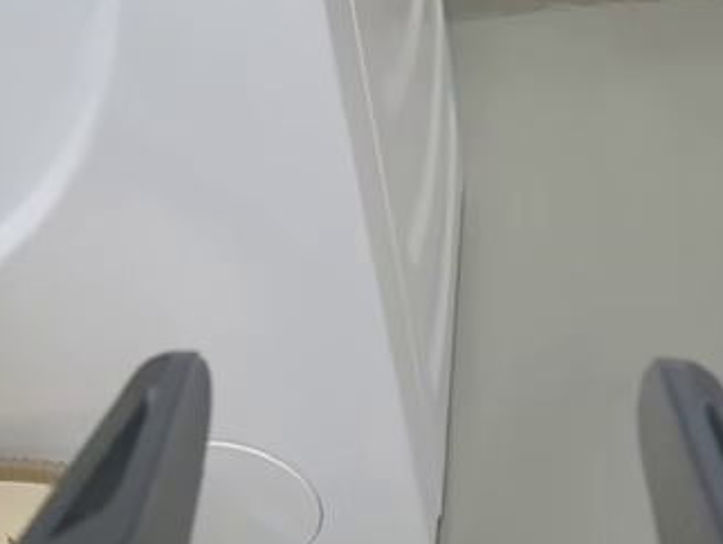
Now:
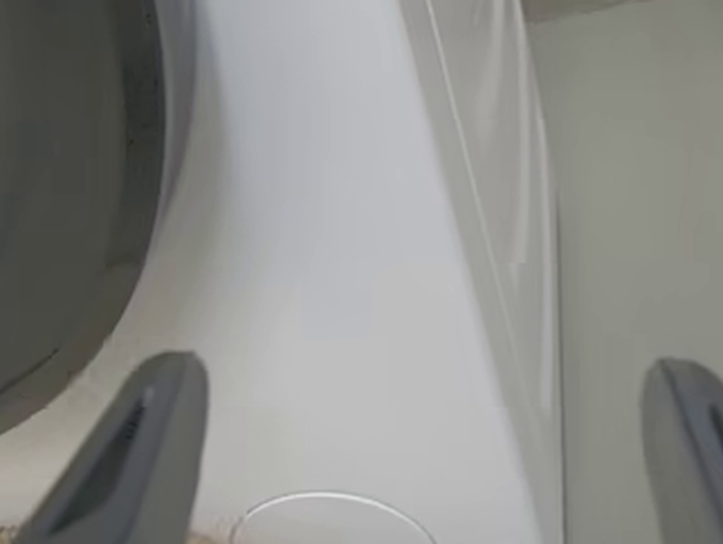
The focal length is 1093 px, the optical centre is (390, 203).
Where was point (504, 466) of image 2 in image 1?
[386, 428]
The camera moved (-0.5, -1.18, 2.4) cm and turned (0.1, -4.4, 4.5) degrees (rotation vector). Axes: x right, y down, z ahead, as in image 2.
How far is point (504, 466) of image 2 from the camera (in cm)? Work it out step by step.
Same point in image 1: (386, 428)
Lens distortion: small
Corrected for the turn = (386, 428) rotated by (-0.1, 4.4, -4.5) degrees = (488, 427)
Disparity in y = 427 - 466 = -39 px
Pixels from centre = 427 - 203 = 224 px
Depth = (focal length * move down - pixels from centre * move ahead) / disparity = (1093 * (-1.18) - 224 * 2.4) / (-39) = (-1289.74 - 537.6) / (-39) = -1827.34 / (-39) = 46.9 cm
